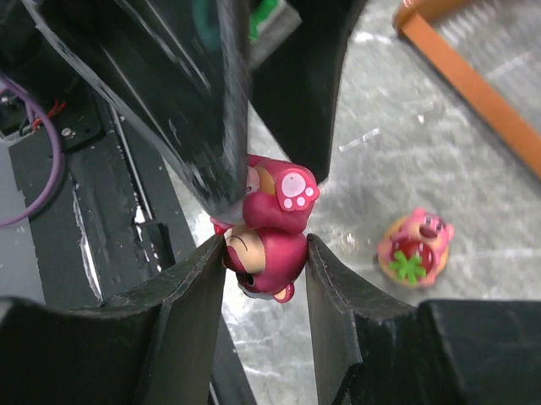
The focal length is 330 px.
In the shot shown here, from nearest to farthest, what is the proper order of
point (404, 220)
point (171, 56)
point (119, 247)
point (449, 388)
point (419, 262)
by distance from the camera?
point (449, 388)
point (171, 56)
point (419, 262)
point (404, 220)
point (119, 247)

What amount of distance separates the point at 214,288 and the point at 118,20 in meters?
0.090

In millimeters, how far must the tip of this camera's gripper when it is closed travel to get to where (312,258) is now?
39

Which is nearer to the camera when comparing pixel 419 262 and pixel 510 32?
pixel 419 262

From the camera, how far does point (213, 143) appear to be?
0.095m

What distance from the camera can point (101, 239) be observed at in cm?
33.4

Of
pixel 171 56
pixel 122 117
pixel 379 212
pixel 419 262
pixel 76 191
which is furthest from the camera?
pixel 122 117

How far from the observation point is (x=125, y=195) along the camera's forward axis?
0.348 metres

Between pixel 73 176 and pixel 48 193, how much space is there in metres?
0.030

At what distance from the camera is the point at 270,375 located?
272 millimetres

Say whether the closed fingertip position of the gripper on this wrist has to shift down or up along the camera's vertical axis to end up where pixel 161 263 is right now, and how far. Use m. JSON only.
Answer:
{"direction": "down", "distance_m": 0.042}

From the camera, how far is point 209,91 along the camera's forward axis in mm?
92

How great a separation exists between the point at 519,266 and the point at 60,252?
426mm

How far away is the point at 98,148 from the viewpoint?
373 millimetres

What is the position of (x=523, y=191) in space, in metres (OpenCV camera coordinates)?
(0.218, -0.009, 0.290)

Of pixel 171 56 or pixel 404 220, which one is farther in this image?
pixel 404 220

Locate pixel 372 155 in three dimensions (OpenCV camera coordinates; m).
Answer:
(0.093, -0.044, 0.324)

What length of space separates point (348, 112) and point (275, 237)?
0.838ft

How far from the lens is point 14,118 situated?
408 millimetres

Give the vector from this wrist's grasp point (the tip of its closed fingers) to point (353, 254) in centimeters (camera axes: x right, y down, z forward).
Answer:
(7.3, 2.9, 14.5)

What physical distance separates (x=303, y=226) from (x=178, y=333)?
0.061 m

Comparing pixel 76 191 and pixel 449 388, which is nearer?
pixel 449 388

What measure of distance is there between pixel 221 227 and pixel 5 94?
45.9 cm

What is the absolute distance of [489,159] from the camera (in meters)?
0.305

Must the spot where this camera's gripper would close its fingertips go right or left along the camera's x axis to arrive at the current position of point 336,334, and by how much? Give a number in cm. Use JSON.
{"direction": "right", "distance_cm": 1.6}

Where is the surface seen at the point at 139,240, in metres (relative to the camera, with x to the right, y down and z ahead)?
(-0.137, 0.039, 0.329)

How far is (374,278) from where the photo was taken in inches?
11.22
